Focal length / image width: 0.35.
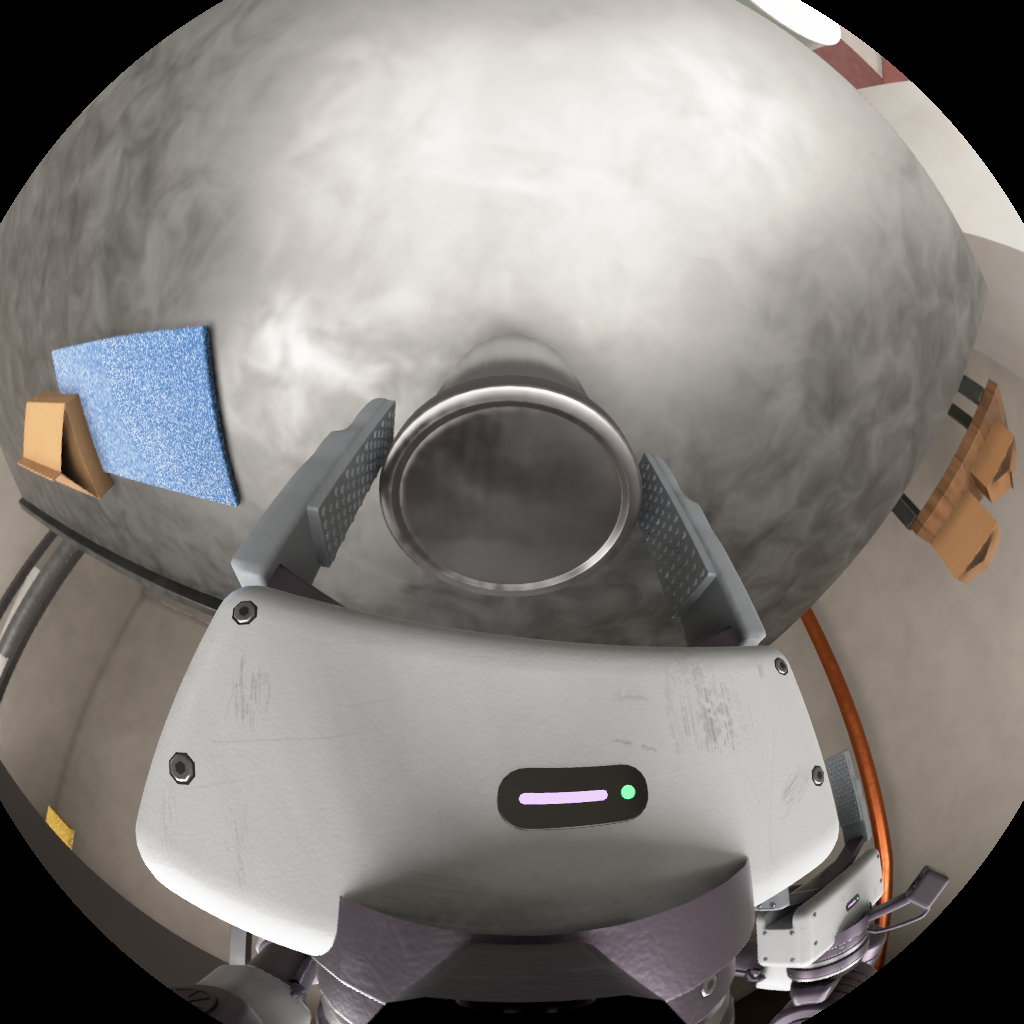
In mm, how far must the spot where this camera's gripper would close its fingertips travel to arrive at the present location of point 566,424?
47

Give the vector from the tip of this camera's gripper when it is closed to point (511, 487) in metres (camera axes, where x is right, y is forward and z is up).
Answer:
(-0.003, -0.031, -0.019)

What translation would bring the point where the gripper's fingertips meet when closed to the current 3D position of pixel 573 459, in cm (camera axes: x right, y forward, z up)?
(1.6, -3.8, -1.0)

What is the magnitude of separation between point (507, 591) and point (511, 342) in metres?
0.116

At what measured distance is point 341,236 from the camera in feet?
0.450

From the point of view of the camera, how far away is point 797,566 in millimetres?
305

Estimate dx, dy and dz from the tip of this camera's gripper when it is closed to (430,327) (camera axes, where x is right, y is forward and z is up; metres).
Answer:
(-0.049, 0.032, 0.076)

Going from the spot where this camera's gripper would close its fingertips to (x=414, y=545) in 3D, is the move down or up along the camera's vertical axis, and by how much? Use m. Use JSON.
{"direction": "down", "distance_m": 0.039}

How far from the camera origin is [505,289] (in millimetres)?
163

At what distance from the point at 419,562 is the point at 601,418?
85 millimetres

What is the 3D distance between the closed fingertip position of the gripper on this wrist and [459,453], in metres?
0.044

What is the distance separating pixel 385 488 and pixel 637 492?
8.3 centimetres

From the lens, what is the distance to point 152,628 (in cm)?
167.3

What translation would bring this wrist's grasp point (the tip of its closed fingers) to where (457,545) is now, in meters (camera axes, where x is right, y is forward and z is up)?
(-0.023, -0.014, -0.039)

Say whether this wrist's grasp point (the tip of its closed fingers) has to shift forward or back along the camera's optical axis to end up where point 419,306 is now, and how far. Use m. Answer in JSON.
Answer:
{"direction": "forward", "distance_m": 0.024}

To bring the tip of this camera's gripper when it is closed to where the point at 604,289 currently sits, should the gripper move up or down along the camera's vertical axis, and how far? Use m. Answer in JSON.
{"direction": "up", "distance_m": 0.094}

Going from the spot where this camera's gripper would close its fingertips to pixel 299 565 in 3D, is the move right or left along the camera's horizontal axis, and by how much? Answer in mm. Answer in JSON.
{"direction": "left", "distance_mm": 55}

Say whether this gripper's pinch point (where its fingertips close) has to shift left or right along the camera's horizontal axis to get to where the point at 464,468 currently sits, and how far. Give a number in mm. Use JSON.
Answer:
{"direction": "left", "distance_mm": 18}

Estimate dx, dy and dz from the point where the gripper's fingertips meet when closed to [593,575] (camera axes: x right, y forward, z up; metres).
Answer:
(0.069, 0.159, -0.082)

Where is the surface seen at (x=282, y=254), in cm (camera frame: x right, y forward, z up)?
(-13.5, 13.8, 15.1)
